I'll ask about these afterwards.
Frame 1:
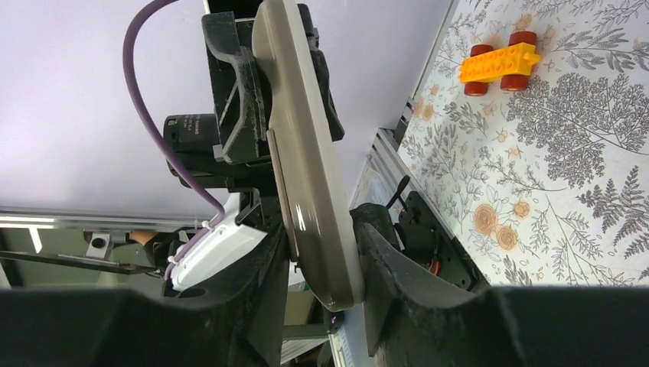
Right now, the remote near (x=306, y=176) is 1.4 inches from the gripper tips.
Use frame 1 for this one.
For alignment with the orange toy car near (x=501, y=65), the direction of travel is right.
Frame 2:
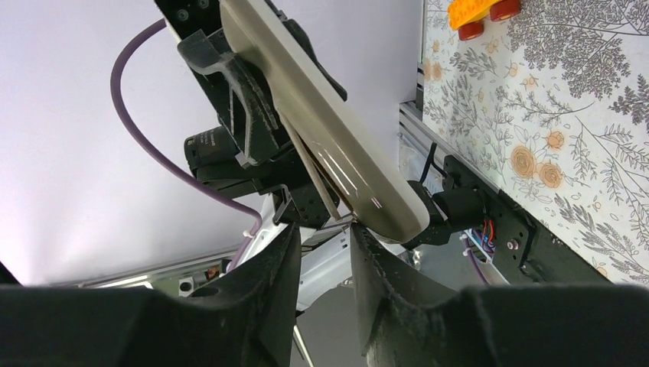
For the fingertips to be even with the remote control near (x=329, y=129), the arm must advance 0.6 inches.
